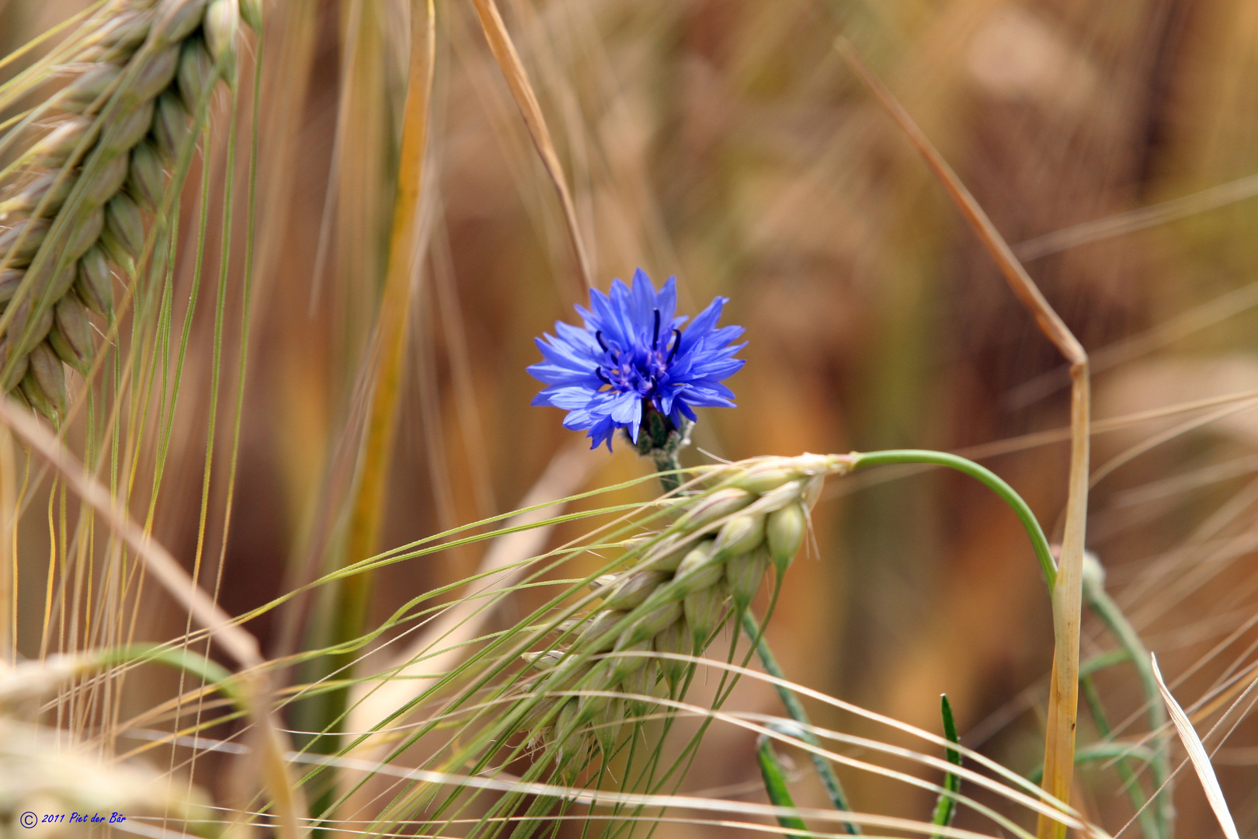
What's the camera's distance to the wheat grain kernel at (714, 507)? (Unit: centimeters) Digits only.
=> 11.8
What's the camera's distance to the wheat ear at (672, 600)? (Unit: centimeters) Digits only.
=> 11.7
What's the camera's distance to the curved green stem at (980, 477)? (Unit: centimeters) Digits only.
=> 11.6
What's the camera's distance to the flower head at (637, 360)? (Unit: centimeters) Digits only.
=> 15.3
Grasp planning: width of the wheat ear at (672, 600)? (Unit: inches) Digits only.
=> 0.5
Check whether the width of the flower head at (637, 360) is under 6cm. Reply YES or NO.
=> YES
